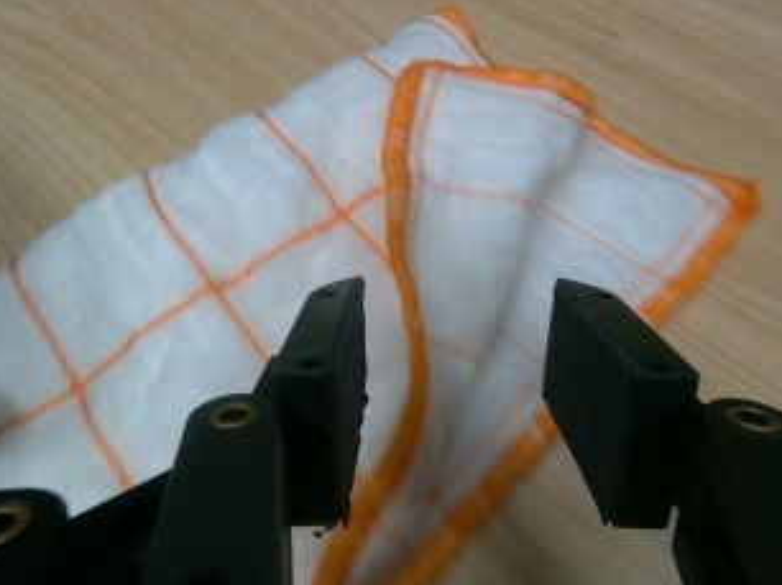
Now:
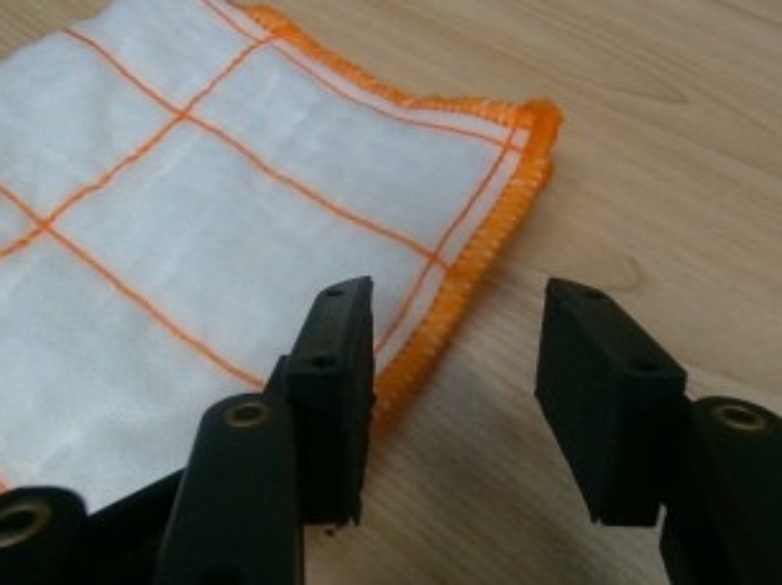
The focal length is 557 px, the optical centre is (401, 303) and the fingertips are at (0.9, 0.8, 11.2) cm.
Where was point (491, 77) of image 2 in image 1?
[696, 124]
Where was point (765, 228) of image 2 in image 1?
out of view
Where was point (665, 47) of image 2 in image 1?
out of view
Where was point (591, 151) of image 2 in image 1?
out of view
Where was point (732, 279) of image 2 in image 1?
out of view
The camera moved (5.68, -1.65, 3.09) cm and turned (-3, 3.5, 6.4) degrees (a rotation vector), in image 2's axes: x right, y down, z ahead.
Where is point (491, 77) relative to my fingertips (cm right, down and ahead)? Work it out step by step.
In image 1: (696, 124)
Lens distortion: small
Without the rotation = (696, 124) rotated by (3, -3.5, -6.4) degrees = (636, 67)
Parallax in x = 636 − 491 = 145 px
Pixels from centre = 636 − 401 = 235 px
Depth = (focal length × move right − pixels from centre × move ahead) ÷ parallax = (557 × 5.68 − 235 × 3.09) ÷ 145 = (3163.76 − 726.15) ÷ 145 = 2437.61 ÷ 145 = 16.8 cm
Right of the camera = (x − centre x) × depth ÷ focal length = (491 − 401) × 16.8 ÷ 557 = 2.7 cm
Down from the camera = (y − centre y) × depth ÷ focal length = (77 − 303) × 16.8 ÷ 557 = -6.8 cm
Offset = (right, down, depth) − fingertips = (2.7, -6.8, 16.8) − (0.9, 0.8, 11.2) = (1.8, -7.6, 5.6) cm
Between the fingers? no
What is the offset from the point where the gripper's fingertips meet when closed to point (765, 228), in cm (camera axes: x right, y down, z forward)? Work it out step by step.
In image 1: out of view, so can't triangulate
Estimated depth ≈ 14.1 cm
Right of the camera = (x − centre x) × depth ÷ focal length = (765 − 401) × 14.1 ÷ 557 = 9.2 cm
Down from the camera = (y − centre y) × depth ÷ focal length = (228 − 303) × 14.1 ÷ 557 = -1.9 cm
Offset = (right, down, depth) − fingertips = (9.2, -1.9, 14.1) − (0.9, 0.8, 11.2) = (8.3, -2.7, 2.9) cm
Between the fingers? no
